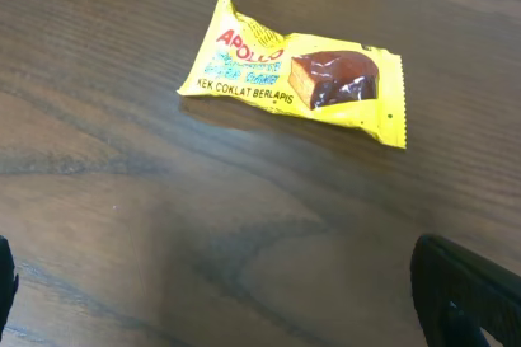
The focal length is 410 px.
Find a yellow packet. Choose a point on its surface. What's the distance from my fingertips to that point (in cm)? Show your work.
Where the fingertips would meet: pixel (205, 267), depth ≈ 9.5 cm
Yellow packet: pixel (320, 79), depth ≈ 19.5 cm
Forward = object depth − fingertip depth = 19.5 − 9.5 = 10.0 cm
Right of the fingertips ≈ 5.4 cm
Down from the fingertips ≈ -5.2 cm
Distance = √(forward² + right² + down²) = √(10.0² + 5.4² + (-5.2)²) = 12.5 cm
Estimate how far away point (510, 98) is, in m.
0.239
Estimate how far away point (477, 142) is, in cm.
22.0
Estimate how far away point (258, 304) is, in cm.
16.8
